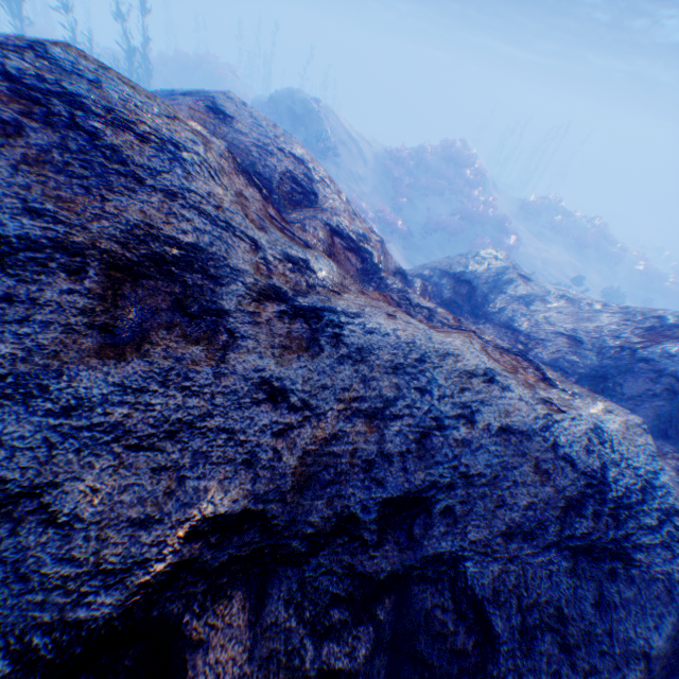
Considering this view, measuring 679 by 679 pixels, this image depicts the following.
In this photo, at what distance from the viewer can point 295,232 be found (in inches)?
141

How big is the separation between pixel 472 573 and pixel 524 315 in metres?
6.30

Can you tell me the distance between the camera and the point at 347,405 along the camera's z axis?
2400 millimetres

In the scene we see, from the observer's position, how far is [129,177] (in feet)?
7.02

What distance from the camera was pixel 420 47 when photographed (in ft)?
182

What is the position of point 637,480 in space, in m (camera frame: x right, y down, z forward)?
(2.18, 1.03, 2.48)

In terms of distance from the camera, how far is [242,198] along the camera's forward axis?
294 cm

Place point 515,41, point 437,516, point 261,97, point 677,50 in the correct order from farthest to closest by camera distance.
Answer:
point 515,41 > point 677,50 > point 261,97 > point 437,516

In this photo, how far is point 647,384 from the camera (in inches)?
197

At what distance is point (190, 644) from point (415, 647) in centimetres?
143

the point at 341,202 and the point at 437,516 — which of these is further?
the point at 341,202

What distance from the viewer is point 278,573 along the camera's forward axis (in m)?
2.04

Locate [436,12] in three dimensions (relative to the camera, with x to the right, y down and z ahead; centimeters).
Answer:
(911, -3071, 3186)

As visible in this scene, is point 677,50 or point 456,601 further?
point 677,50

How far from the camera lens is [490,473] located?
2467 mm

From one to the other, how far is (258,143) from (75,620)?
473cm

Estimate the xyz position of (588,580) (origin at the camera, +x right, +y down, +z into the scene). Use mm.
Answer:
(1587, 1540, 2166)

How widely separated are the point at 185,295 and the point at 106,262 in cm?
43

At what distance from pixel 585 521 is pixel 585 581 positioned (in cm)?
36

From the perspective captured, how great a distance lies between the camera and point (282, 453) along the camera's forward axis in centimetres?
207

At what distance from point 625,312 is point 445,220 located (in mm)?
13722

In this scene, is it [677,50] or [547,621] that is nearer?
[547,621]

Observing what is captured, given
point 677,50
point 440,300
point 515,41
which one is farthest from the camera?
point 515,41
